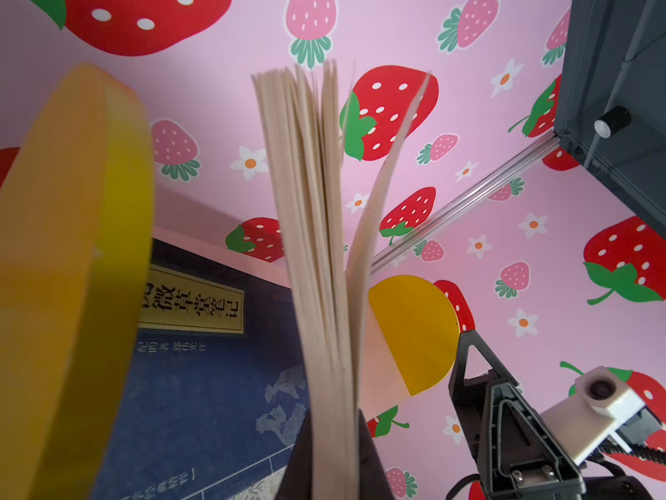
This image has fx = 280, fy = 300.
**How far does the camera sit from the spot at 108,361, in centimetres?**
About 7 cm.

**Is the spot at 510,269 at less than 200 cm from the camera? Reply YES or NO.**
YES

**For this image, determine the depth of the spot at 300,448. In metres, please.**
That's 0.07 m.

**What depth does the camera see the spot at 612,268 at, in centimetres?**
Close to 60 cm.

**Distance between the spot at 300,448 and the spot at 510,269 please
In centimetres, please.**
79 cm or so.

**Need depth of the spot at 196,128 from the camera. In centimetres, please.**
40 cm or so.

